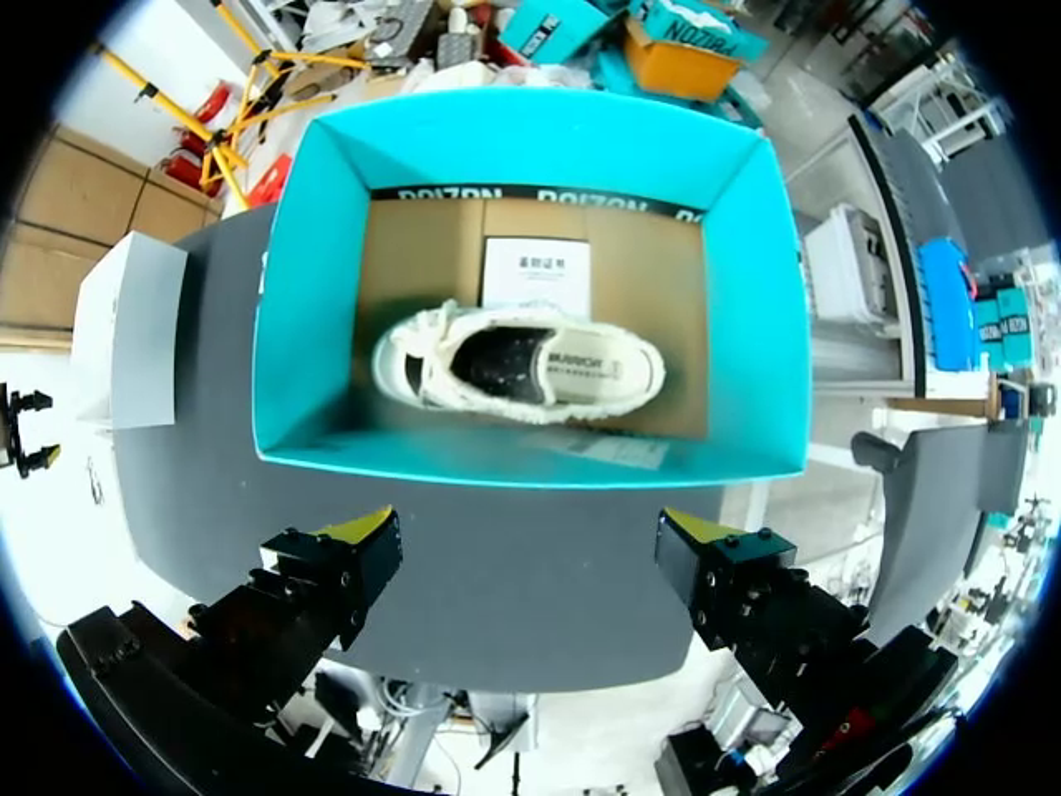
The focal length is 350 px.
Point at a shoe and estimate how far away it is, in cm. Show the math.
Position in the image: (528, 364)
Endpoints: (515, 421), (521, 306)
Size in pixels = sqrt((521 - 515)**2 + (421 - 306)**2) = 115 px
Real size ~ 8.7 cm
Depth = focal length * real size / size in pixels = 350 * 8.7 / 115 = 26.5 cm
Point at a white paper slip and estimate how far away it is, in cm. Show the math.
Position in the image: (524, 269)
Endpoints: (484, 273), (589, 280)
Size in pixels = sqrt((589 - 484)**2 + (280 - 273)**2) = 105 px
Real size ~ 10.8 cm
Depth = focal length * real size / size in pixels = 350 * 10.8 / 105 = 36.0 cm
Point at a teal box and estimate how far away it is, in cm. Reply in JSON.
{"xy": [370, 148], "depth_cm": 24.8}
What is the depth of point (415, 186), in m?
0.316
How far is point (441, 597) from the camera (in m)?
0.352
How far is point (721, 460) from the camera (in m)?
0.234
